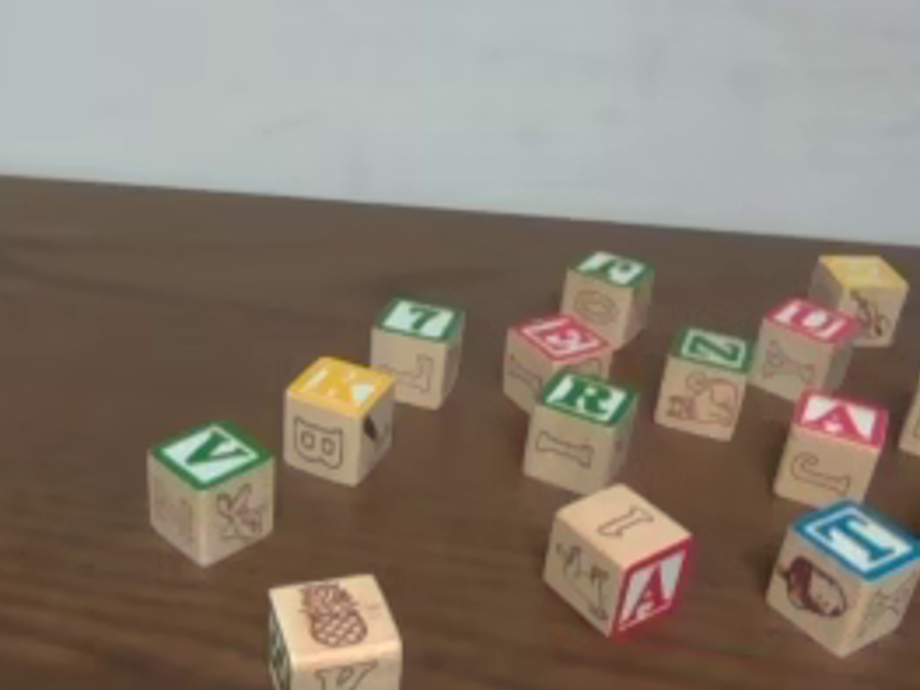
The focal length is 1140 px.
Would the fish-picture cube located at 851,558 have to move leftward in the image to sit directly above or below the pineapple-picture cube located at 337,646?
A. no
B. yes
B. yes
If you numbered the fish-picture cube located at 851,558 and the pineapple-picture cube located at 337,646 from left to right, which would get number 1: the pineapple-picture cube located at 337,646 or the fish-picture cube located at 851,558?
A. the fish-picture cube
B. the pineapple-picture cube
B. the pineapple-picture cube
